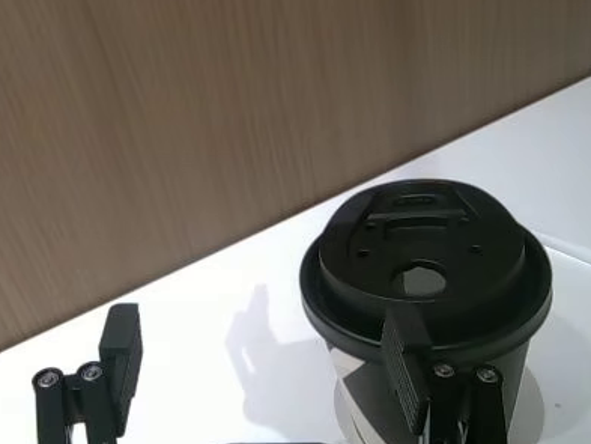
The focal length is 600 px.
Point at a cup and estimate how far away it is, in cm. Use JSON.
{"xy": [426, 288], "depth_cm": 19.5}
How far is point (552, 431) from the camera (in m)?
0.265
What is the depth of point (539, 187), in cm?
40.4
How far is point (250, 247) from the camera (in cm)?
41.7
